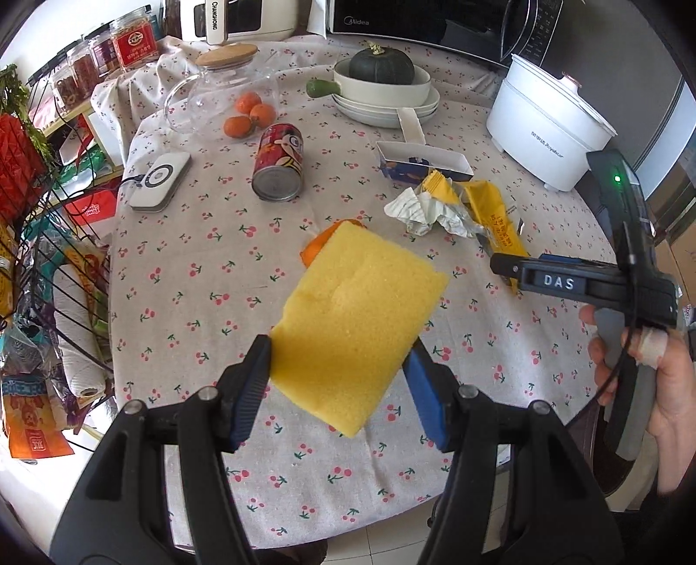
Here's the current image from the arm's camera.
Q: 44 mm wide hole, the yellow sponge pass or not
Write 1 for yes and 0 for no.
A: 0
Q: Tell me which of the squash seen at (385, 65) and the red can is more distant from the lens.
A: the squash
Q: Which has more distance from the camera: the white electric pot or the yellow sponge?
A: the white electric pot
